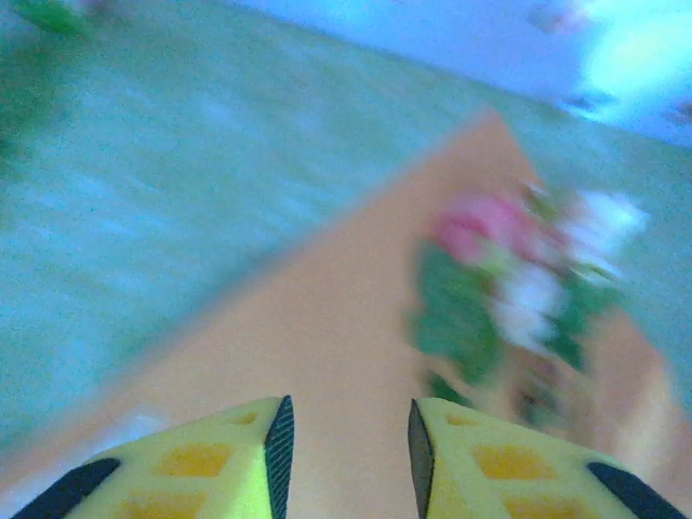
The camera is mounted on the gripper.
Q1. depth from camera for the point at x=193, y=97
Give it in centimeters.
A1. 28.5 centimeters

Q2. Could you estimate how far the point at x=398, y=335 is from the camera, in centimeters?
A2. 32.0 centimeters

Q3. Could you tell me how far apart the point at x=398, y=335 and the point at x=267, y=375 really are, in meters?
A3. 0.102 meters

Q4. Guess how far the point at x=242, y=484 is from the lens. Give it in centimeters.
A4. 6.2 centimeters

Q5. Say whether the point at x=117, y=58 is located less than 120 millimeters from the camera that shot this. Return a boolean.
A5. False

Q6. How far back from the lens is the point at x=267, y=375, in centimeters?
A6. 27.5 centimeters

